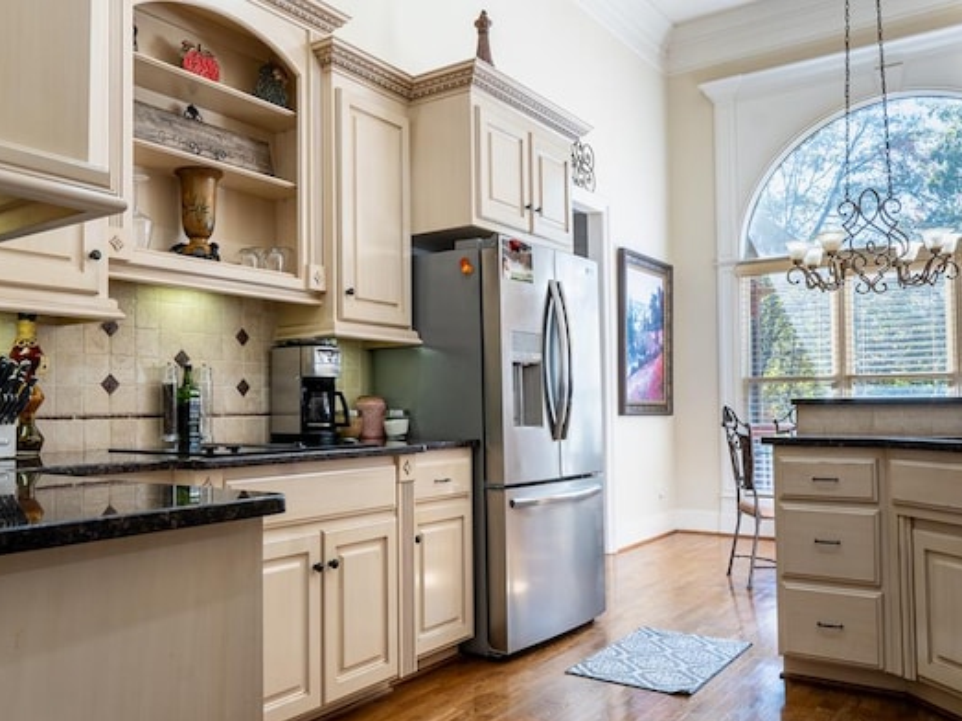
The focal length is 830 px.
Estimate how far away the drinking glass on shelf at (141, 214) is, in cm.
264.3
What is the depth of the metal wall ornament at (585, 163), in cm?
545.7
